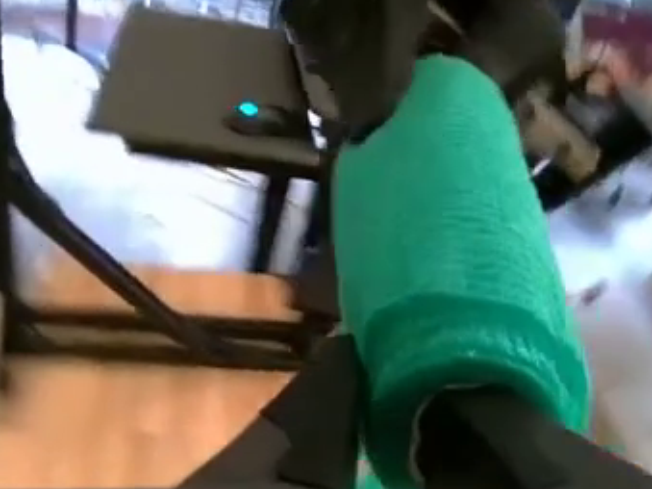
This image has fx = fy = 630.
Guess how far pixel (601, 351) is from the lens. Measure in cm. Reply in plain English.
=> Pixel (601, 351) has a depth from the camera of 223.7 centimeters.
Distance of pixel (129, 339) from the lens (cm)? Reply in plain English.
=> The z-distance from the camera to pixel (129, 339) is 75.0 centimeters.
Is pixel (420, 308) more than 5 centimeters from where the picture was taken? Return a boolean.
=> true
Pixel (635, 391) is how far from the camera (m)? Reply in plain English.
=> The camera sees pixel (635, 391) at a depth of 2.090 meters.
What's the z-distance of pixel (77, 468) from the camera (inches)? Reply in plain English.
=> From where the picture was taken, pixel (77, 468) is about 24.2 inches away.
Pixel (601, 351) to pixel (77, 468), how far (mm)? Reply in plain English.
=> The vector from pixel (601, 351) to pixel (77, 468) has a length of 2056 millimeters.
